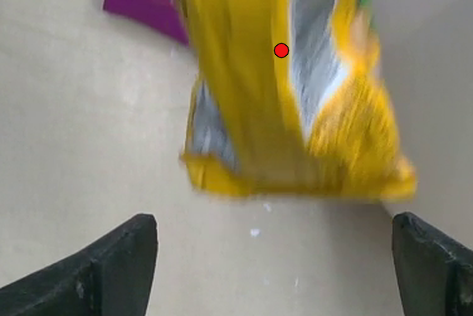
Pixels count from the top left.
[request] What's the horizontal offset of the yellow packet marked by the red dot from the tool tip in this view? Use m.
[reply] 0.002 m right.
